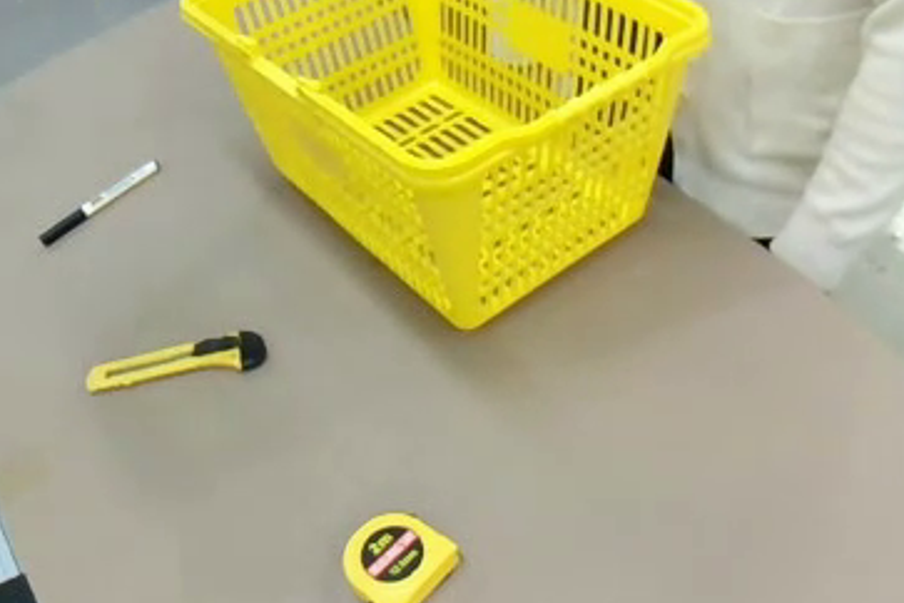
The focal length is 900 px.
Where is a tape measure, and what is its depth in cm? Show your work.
Pixel: (397, 556)
Edges: (359, 596), (430, 526)
Size in the image = sqrt((430 - 359)**2 + (596 - 526)**2) = 100 px
Physical size ~ 6.0 cm
Depth = focal length * physical size / size in the image = 900 * 6.0 / 100 = 54.0 cm
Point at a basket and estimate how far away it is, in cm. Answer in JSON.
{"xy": [464, 88], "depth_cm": 81.9}
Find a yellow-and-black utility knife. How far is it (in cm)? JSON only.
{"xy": [242, 350], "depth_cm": 67.7}
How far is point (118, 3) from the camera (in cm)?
305.5
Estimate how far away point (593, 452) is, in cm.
57.5
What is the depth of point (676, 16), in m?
0.554
